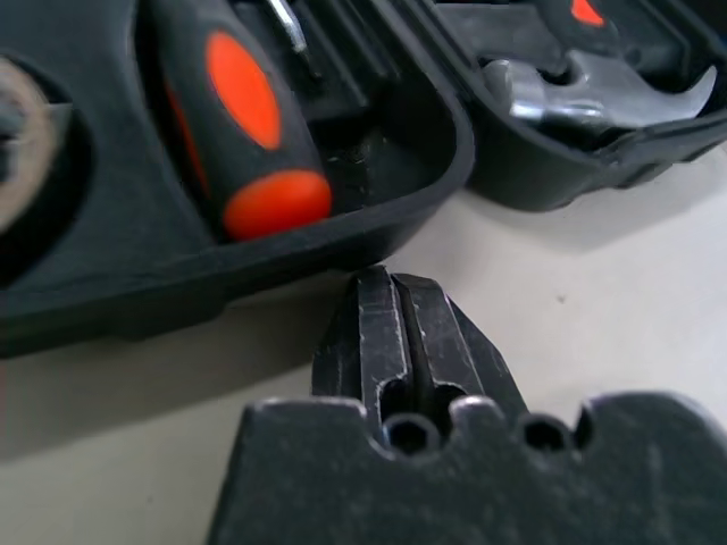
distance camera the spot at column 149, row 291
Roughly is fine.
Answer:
Roughly 69 mm.
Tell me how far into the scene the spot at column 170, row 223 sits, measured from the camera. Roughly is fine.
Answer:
79 mm.
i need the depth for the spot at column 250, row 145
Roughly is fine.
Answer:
Approximately 86 mm.
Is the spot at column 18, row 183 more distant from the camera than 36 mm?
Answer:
Yes
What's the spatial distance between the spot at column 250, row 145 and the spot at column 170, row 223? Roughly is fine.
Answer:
They're about 21 mm apart.
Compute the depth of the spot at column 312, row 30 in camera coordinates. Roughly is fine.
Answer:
126 mm.
